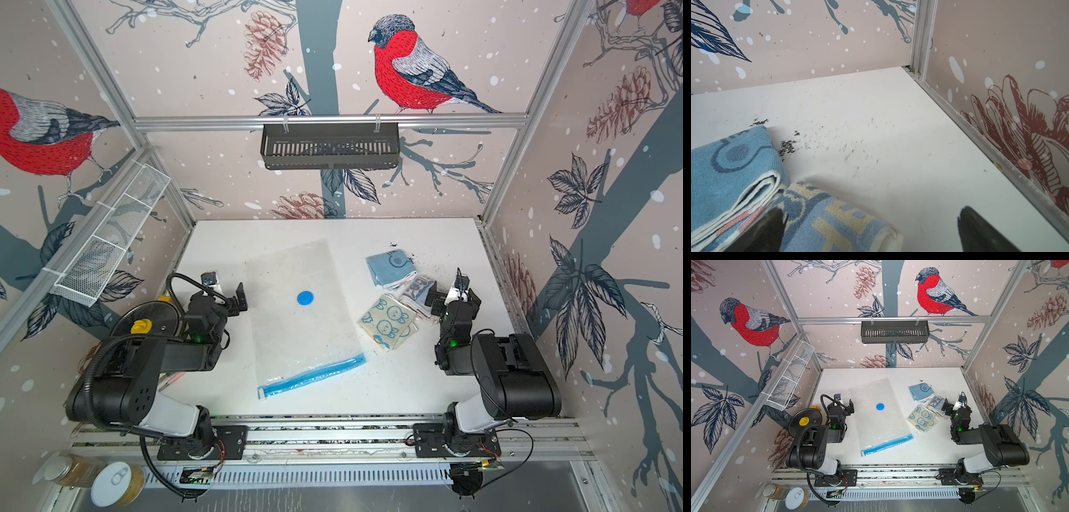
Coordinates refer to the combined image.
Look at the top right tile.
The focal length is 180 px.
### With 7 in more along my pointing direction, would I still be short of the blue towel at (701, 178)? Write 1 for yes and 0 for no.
0

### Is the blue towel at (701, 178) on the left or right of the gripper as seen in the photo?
left

